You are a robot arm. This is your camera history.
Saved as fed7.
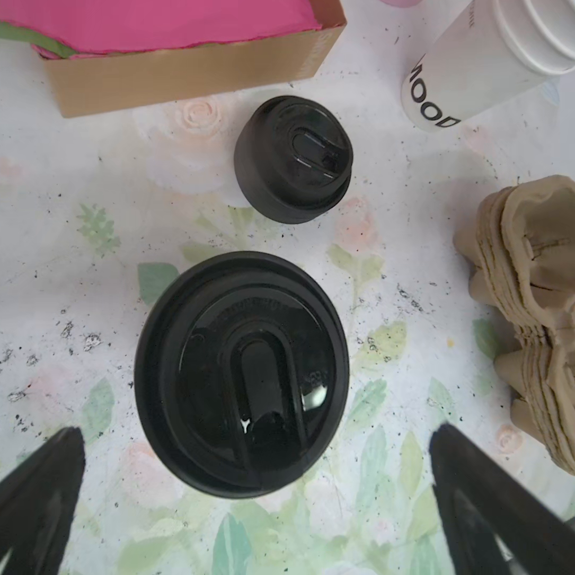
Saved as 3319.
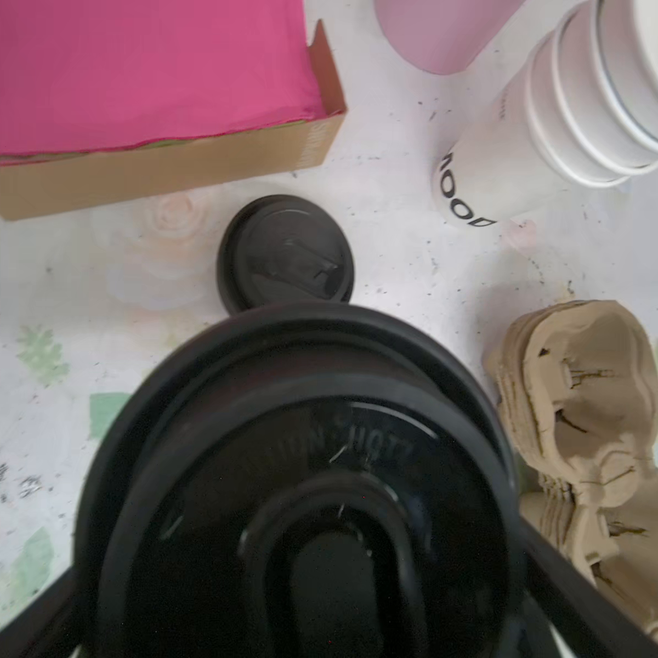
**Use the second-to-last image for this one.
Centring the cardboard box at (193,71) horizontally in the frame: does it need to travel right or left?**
Right.

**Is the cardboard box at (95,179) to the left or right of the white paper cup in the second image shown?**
Left.

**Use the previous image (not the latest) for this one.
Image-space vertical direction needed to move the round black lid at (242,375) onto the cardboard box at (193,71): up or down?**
Up.

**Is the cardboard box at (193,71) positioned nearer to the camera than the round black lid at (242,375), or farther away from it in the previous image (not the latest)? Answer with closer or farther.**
Farther.

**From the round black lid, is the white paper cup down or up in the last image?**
Up.

